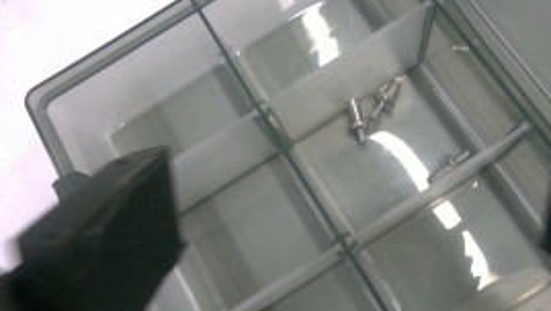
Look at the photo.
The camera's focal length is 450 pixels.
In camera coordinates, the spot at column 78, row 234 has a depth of 67 mm.
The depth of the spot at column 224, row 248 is 174 mm.
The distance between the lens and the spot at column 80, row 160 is 165 mm.
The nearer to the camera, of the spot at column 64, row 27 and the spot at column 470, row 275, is the spot at column 470, row 275.
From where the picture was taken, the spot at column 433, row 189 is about 155 mm away.
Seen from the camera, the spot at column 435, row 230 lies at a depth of 157 mm.
